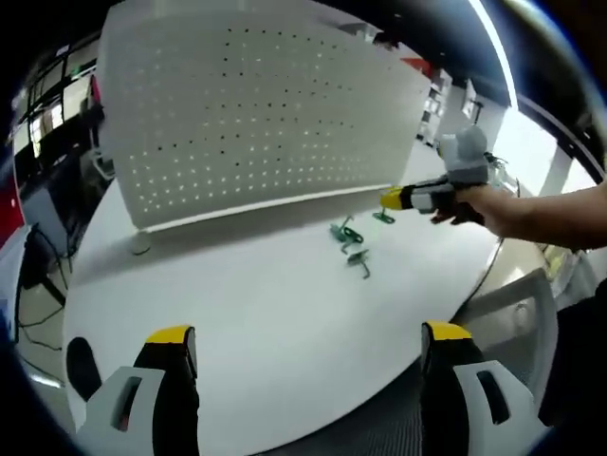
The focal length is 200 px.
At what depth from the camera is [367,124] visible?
15.39 inches

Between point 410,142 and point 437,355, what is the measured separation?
0.59 meters

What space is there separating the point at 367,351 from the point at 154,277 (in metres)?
0.32

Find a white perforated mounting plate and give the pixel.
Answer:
(256, 104)

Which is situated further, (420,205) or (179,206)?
(179,206)

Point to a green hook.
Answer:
(383, 218)

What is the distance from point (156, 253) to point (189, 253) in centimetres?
6.5

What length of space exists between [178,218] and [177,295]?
15.9cm

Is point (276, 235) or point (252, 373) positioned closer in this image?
point (252, 373)

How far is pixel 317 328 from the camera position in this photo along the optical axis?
23.3 cm

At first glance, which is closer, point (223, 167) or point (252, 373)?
point (252, 373)

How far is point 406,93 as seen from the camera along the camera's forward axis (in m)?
0.37

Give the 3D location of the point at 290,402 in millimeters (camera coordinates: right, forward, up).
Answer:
(-17, 158, -180)

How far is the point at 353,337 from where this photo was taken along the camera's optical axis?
0.746 ft

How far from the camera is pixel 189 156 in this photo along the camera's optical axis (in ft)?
0.87

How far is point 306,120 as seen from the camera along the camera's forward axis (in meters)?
0.33

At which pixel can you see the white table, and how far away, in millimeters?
[237, 313], 231 millimeters

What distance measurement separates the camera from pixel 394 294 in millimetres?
286

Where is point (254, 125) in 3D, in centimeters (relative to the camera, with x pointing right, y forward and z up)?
(-8.5, 28.9, 17.4)

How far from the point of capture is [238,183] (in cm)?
34.6
